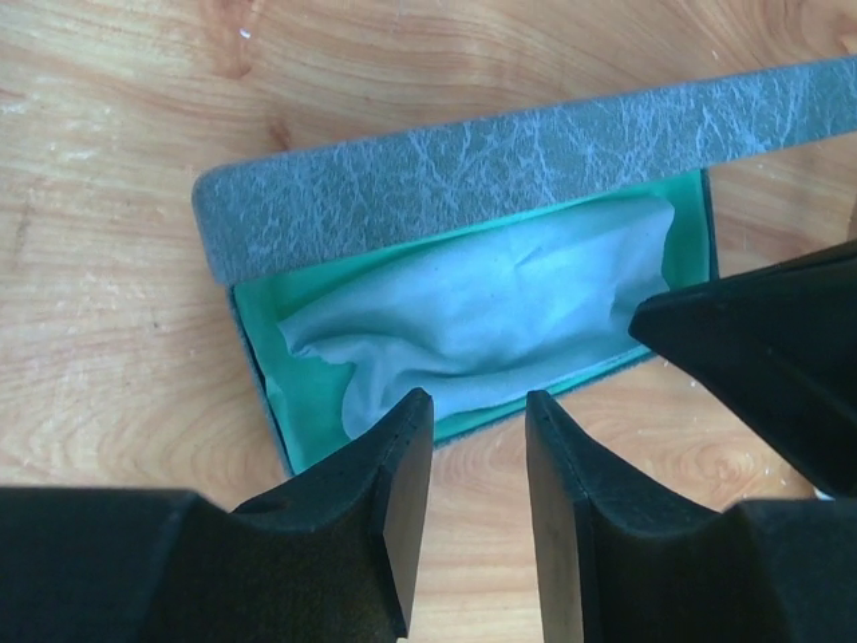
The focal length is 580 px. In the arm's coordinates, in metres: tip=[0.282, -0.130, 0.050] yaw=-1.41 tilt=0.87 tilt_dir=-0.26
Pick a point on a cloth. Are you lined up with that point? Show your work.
Cloth: at (489, 315)
Going straight down, the gripper lands at: (436, 377)
Offset right in the picture ≈ 0.018 m
Offset up in the picture ≈ 0.018 m
Picture right, in the arm's axes = (cos(yaw), sin(yaw)) = (cos(-1.41), sin(-1.41)) = (0.160, -0.987)
Picture up, in the arm's axes = (-sin(yaw), cos(yaw)) = (0.987, 0.160)
Move = offset right × picture right + offset up × picture up = 0.018 × (0.160, -0.987) + 0.018 × (0.987, 0.160) = (0.021, -0.015) m
New position = tip + move = (0.282, -0.130) + (0.021, -0.015) = (0.303, -0.145) m
Distance to move = √(0.021² + (-0.015)²) = 0.026 m
Lined up (within 0.02 m)? 0.026 ≥ 0.02, so no
